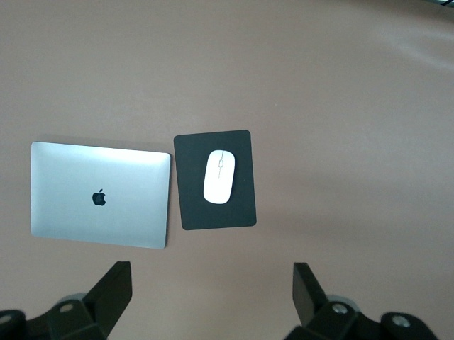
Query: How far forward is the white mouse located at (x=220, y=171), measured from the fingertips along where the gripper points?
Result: Roughly 41.5 cm.
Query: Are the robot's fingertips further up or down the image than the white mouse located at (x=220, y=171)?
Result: Down.
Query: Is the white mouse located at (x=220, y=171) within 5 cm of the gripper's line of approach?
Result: Yes.
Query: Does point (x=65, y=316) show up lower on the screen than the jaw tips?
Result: Yes.
